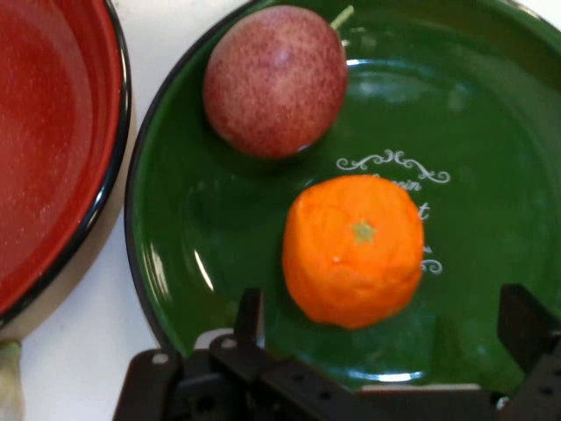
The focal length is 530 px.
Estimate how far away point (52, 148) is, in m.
0.268
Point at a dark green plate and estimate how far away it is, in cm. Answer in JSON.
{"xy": [491, 105], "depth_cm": 26.4}
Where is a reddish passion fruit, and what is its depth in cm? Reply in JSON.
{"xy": [274, 79], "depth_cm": 21.2}
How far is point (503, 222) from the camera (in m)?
0.250
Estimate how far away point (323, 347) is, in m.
0.238
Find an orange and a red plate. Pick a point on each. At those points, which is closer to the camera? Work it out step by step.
Orange: at (352, 249), depth ≈ 20.1 cm
Red plate: at (44, 132), depth ≈ 27.1 cm
Comparison: 20.1 < 27.1
Closer to the camera: orange
